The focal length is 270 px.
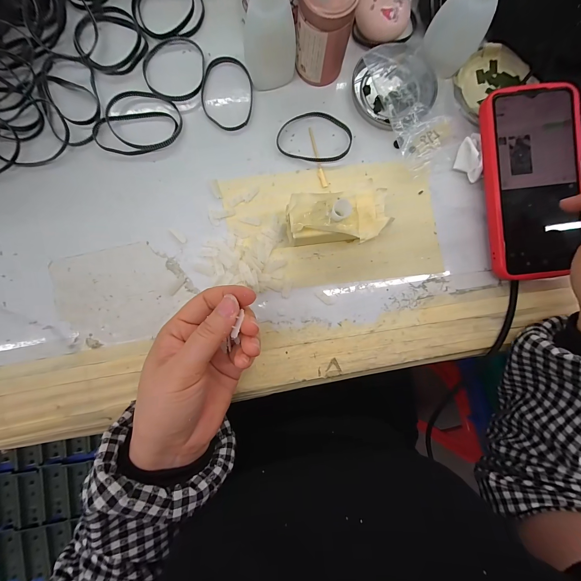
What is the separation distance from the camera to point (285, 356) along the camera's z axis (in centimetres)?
24.7

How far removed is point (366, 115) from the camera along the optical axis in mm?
259

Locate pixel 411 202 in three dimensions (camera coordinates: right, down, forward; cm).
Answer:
(11.6, -8.4, 25.8)

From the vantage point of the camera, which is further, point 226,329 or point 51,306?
point 51,306

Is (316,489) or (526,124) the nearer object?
(526,124)

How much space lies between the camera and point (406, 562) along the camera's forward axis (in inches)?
13.29

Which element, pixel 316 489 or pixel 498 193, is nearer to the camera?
pixel 498 193

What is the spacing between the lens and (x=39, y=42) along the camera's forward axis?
23.0cm

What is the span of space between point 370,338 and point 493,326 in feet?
0.38

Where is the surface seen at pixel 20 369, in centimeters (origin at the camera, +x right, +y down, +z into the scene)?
(-24.0, 7.1, 23.9)

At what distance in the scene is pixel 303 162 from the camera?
0.26 m

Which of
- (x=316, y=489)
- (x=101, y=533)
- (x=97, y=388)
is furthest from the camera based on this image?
(x=316, y=489)

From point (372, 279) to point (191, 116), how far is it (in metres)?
0.23

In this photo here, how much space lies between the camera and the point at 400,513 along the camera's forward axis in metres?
0.36

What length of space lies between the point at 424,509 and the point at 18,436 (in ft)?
1.52

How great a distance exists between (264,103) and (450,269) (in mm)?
236

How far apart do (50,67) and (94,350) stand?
261 mm

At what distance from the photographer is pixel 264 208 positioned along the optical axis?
0.25m

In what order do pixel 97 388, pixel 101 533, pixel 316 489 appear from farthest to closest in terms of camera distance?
pixel 316 489
pixel 97 388
pixel 101 533

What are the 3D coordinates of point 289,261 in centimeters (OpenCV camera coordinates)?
(-0.1, -2.7, 25.0)

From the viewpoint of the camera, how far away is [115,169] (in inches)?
9.69

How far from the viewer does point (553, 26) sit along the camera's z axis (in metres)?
0.23

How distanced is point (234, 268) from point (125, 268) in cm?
9.9
